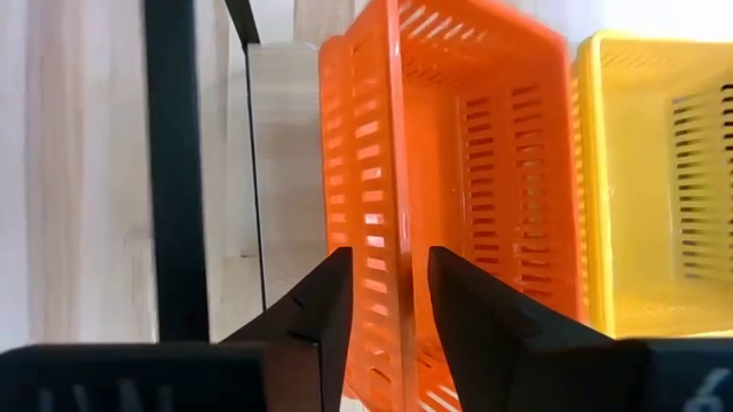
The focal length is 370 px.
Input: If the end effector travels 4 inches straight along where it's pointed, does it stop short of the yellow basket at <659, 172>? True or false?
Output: true
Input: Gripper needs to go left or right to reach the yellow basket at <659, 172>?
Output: right
